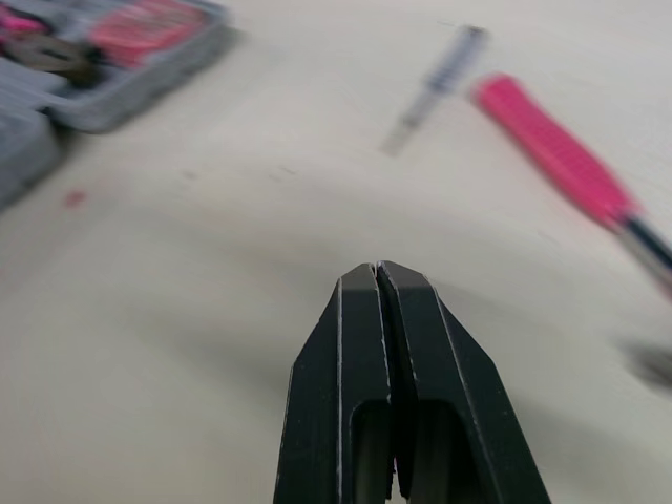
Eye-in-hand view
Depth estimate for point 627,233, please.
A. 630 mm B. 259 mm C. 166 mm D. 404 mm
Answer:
C. 166 mm
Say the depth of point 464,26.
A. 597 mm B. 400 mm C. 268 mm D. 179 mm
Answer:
C. 268 mm
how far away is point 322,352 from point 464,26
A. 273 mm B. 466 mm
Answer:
A. 273 mm
